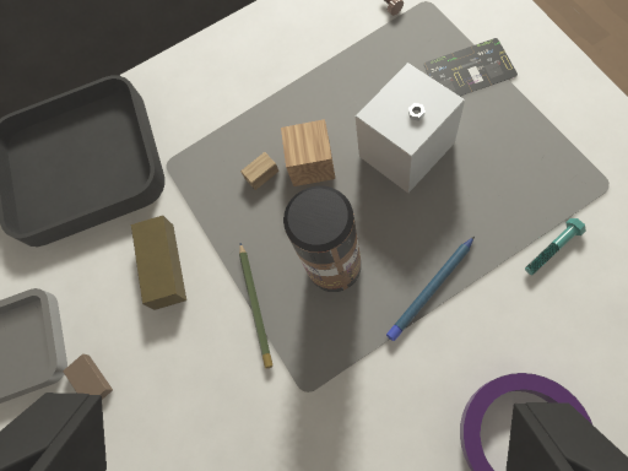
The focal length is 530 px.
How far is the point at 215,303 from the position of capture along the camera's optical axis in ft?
1.715

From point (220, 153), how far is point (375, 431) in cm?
32.4

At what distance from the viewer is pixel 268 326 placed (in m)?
0.506

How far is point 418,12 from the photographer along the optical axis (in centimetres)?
60.6

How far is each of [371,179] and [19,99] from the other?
64.0 centimetres

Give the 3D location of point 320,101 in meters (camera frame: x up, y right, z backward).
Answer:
(0.148, 0.007, -0.583)

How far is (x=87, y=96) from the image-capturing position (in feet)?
2.004

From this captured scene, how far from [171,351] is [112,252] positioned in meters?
0.128

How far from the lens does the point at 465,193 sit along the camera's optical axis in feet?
1.724

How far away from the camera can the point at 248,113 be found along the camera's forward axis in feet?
1.936

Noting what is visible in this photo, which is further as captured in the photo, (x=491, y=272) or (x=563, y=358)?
(x=491, y=272)

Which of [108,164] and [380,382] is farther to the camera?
[108,164]

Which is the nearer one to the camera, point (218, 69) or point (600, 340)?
point (600, 340)

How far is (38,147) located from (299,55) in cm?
31.9

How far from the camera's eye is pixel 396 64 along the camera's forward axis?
58.6cm

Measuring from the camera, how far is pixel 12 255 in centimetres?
57.0

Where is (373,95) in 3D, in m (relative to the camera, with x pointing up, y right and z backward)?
(0.153, 0.065, -0.577)
